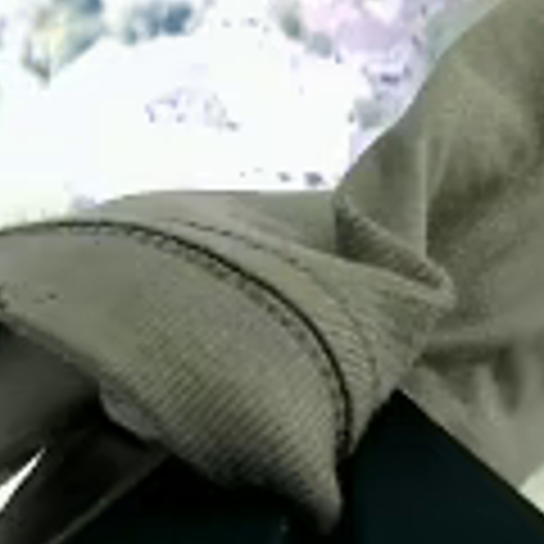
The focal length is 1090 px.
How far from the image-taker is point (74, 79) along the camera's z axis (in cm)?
68.3

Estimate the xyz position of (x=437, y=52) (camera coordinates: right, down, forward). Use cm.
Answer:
(12.7, -17.0, 82.9)

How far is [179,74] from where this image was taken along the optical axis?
0.718 metres

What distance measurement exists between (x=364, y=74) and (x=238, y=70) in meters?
0.102

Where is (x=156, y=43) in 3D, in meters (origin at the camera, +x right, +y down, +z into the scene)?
(-0.077, -0.152, 0.720)

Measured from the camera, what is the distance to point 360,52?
79.4cm

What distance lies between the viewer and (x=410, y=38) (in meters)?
0.822

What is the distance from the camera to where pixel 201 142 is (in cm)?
69.9

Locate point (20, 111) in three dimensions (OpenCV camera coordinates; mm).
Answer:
(-151, -97, 658)

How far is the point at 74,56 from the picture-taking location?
68.9 cm

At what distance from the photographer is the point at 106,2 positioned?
71.6 centimetres

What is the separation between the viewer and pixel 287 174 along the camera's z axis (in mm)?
722

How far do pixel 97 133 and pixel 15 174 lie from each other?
0.061m

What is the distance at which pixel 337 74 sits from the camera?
0.776 metres
